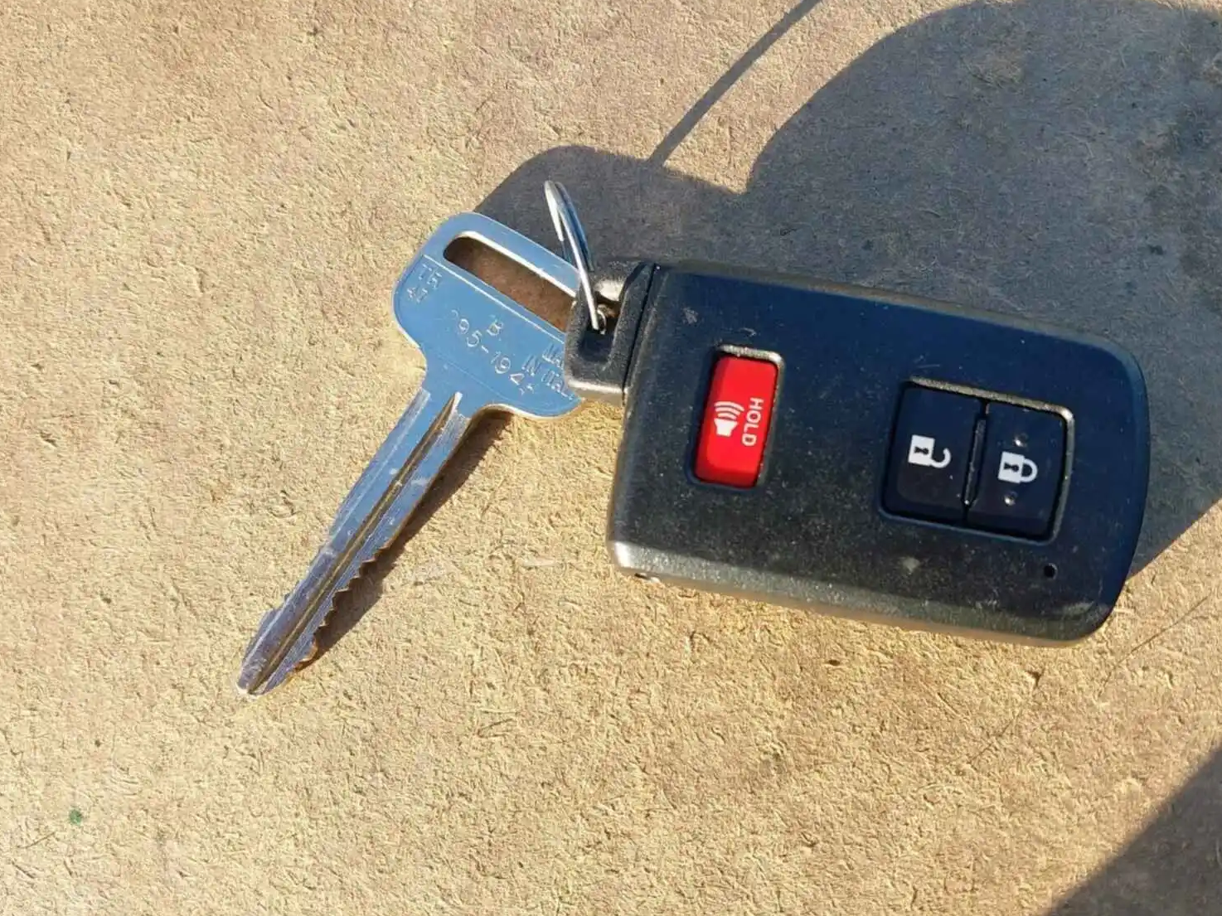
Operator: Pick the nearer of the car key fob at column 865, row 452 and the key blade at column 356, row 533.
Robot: Between the car key fob at column 865, row 452 and the key blade at column 356, row 533, the one more in the foreground is the car key fob.
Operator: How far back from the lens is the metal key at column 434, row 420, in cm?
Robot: The scene depth at the metal key at column 434, row 420 is 17.4cm.
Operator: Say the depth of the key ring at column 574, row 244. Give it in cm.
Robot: The range from the camera to the key ring at column 574, row 244 is 15.6cm.
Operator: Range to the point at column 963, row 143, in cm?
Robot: The picture puts the point at column 963, row 143 at a depth of 17.7cm.
